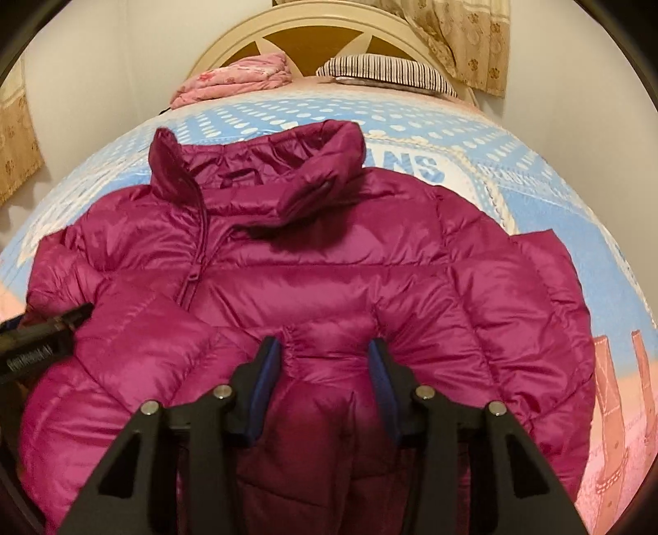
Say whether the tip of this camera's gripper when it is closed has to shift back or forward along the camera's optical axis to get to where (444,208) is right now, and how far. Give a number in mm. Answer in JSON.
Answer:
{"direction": "forward", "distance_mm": 32}

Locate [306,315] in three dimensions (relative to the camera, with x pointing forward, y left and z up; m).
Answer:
(0.121, 0.007, -0.016)

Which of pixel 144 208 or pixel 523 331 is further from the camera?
pixel 144 208

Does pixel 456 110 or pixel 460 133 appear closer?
pixel 460 133

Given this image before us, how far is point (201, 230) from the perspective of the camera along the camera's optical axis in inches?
6.34

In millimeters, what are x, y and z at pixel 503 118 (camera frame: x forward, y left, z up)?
(985, -1096, 979)

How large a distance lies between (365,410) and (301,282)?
0.068m

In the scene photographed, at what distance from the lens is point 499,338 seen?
0.091 metres

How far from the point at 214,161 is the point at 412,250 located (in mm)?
205

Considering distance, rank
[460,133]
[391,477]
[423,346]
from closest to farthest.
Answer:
1. [391,477]
2. [423,346]
3. [460,133]

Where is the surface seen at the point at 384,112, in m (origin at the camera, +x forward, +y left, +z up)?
(0.442, -0.134, 0.361)

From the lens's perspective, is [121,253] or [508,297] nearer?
[508,297]

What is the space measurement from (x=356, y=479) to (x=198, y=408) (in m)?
0.067

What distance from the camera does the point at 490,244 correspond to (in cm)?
13.4

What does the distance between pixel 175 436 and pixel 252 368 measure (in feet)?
0.128

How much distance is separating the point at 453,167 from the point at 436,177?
0.061 m

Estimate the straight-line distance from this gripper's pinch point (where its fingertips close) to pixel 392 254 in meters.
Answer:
0.064

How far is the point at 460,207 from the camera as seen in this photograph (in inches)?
6.36

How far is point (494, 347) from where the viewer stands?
0.297 feet

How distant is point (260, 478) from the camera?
0.075 meters

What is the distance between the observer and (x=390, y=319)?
0.380 ft

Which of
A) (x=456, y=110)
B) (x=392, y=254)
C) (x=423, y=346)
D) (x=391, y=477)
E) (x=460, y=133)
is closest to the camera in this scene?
(x=391, y=477)

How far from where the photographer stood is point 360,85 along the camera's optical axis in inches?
32.77

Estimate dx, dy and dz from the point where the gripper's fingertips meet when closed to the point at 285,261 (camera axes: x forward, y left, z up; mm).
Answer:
(10, 21, 48)

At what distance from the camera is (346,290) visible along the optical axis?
12.5 cm

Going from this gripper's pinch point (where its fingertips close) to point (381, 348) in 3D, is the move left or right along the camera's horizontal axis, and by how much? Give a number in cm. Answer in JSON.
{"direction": "right", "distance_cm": 2.3}

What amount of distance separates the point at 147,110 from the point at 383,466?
7.160 ft
